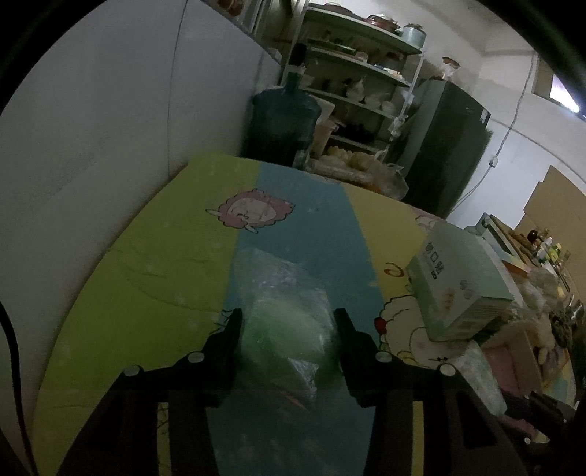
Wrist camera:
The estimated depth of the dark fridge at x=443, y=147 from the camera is 1391 millimeters.
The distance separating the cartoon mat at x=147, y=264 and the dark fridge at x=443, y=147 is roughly 2074 millimeters.
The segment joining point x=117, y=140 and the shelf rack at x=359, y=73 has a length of 2048 millimeters.
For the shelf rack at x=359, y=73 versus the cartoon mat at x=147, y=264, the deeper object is the shelf rack.
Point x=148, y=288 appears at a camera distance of 137 millimeters.
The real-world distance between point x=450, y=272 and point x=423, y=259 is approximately 43 millimeters.
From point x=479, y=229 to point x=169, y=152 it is 1690 millimeters.
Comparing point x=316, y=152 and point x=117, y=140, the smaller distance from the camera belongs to point x=117, y=140.
